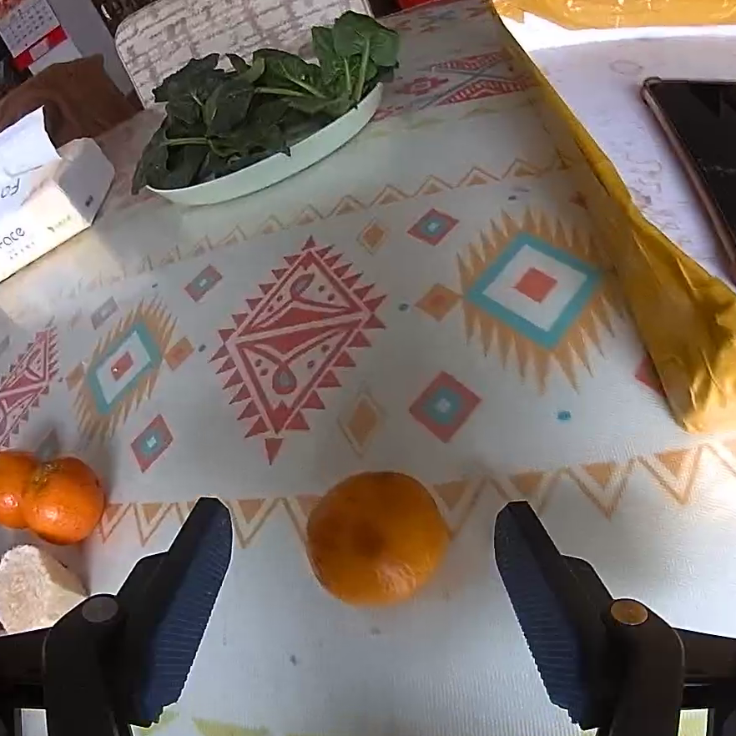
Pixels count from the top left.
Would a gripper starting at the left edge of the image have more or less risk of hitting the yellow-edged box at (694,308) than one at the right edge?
less

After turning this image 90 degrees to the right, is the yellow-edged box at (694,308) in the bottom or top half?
bottom

